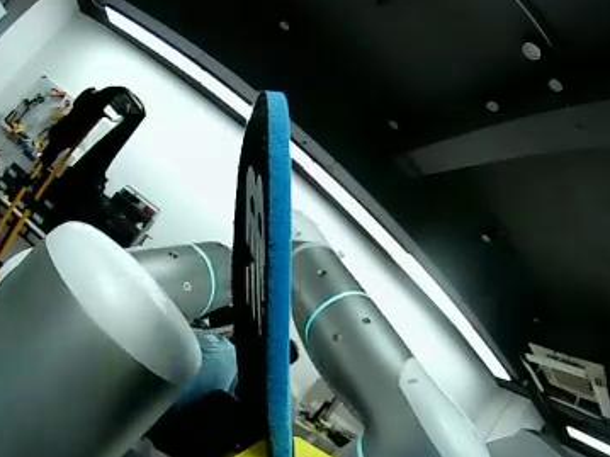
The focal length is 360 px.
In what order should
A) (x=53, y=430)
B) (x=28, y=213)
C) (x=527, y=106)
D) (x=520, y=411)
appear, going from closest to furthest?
1. (x=53, y=430)
2. (x=527, y=106)
3. (x=28, y=213)
4. (x=520, y=411)

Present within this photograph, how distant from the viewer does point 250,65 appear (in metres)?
2.86

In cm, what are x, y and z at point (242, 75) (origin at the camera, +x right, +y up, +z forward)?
(-50.4, 132.0, 283.6)

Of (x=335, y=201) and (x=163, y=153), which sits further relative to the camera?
(x=335, y=201)

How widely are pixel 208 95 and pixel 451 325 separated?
11.807 ft

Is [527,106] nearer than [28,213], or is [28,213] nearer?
[527,106]

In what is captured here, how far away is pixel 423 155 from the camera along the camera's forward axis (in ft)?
9.09

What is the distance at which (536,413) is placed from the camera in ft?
12.20

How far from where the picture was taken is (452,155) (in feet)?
8.22

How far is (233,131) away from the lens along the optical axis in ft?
10.47

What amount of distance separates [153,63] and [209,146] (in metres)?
1.06

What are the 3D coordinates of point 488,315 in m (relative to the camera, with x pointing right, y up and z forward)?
(2.059, -0.872, 3.553)

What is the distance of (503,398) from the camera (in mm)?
4101

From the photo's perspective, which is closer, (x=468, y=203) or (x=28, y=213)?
(x=28, y=213)

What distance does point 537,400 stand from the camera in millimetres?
3409

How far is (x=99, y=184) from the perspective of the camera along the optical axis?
2319 mm

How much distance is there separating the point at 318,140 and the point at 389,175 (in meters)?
0.74

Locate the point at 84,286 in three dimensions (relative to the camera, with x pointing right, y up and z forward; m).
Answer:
(-0.077, -0.017, 0.107)

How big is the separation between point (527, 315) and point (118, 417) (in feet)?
15.19

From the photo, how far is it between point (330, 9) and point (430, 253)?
237.3 cm

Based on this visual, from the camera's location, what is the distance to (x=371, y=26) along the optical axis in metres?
2.37

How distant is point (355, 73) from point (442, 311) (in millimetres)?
2701

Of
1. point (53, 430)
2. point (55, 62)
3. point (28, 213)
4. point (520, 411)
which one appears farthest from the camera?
point (520, 411)
